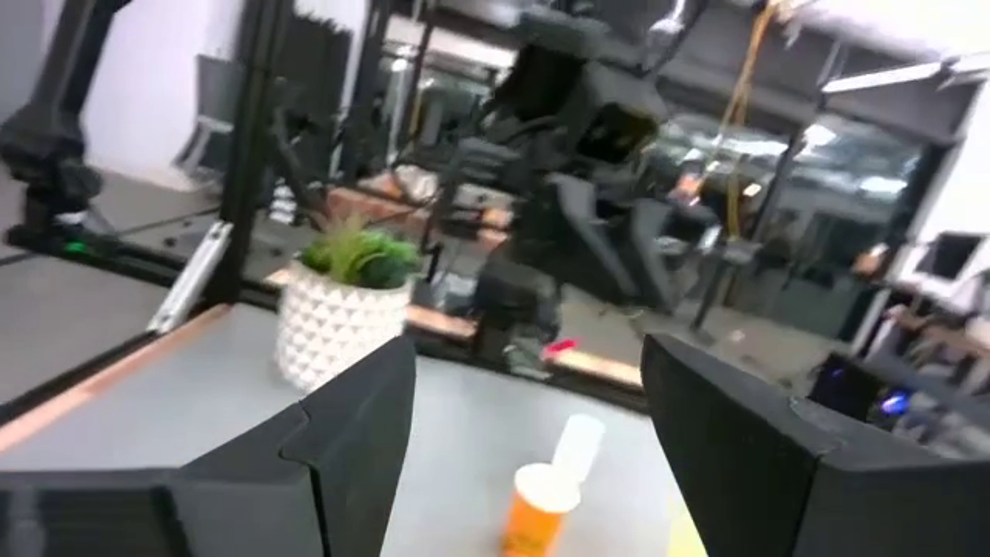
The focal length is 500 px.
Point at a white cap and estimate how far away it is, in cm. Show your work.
Location: (579, 443)
Opposite edges: (561, 440), (596, 455)
Size in the image = sqrt((596 - 561)^2 + (455 - 440)^2) = 38 px
Physical size ≈ 3.7 cm
Distance = focal length * physical size / size in the image = 500 * 3.7 / 38 = 48.7 cm
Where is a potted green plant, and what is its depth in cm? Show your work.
Location: (348, 287)
Opposite edges: (285, 290), (403, 322)
Size in the image = sqrt((403 - 285)^2 + (322 - 290)^2) = 122 px
Physical size ≈ 12.2 cm
Distance = focal length * physical size / size in the image = 500 * 12.2 / 122 = 50.0 cm
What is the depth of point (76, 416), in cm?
38.5
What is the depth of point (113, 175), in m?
3.869
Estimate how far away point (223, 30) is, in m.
3.520
